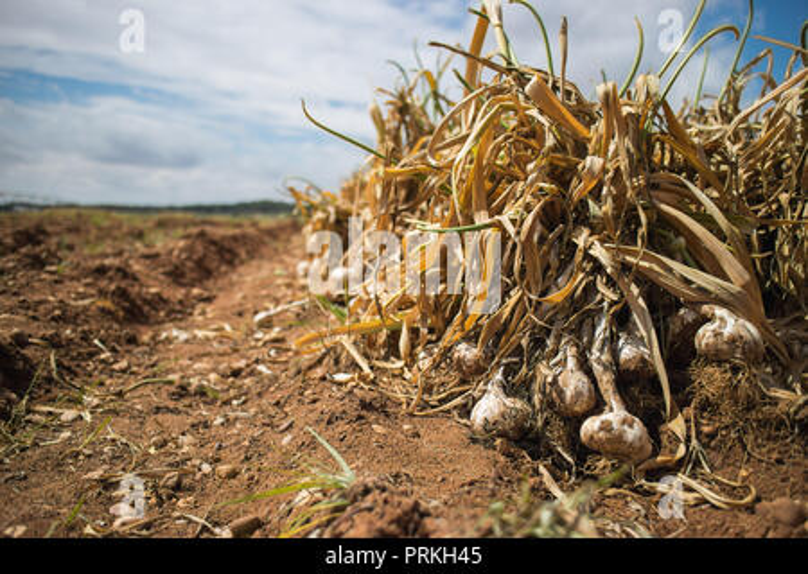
Query: I want to know how far the brown dirt mound at <381, 513> is from the camera.
Result: About 42.3cm.
Query: What's the distance from my viewpoint to the green grass blade at <340, 135>?
Result: About 72.3cm.
Query: Let me know the depth of the garlic root at <616, 418>.
Result: About 50.9cm.
Query: how far is the brown dirt mound at <381, 513> from the garlic root at <616, 418> in real life
Result: About 22.4cm.
